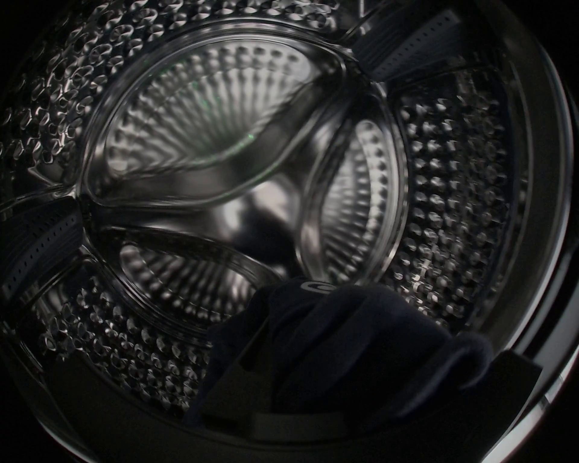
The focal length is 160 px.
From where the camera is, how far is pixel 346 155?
17.7cm

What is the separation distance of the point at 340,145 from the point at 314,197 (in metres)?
0.074

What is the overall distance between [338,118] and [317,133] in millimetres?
41

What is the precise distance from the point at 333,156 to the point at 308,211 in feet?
0.233

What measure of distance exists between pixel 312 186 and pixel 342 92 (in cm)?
13.1

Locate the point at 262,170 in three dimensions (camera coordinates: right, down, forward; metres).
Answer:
(-0.027, -0.059, 0.147)

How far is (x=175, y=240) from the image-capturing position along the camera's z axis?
6.07 inches

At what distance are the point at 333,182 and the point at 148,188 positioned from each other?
0.213 meters

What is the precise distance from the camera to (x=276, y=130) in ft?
0.457

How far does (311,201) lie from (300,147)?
0.193ft

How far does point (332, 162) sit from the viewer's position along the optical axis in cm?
16.7

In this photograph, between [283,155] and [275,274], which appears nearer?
[283,155]

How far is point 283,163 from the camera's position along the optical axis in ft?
0.491

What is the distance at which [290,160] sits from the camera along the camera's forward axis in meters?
0.151

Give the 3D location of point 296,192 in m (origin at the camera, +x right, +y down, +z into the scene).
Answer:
(0.007, -0.040, 0.165)

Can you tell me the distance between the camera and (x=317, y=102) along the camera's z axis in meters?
0.147

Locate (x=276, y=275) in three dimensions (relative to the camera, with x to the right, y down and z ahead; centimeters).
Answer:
(-1.6, 5.4, 18.3)

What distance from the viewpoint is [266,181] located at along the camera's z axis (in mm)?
156

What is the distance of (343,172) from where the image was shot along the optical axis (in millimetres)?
188
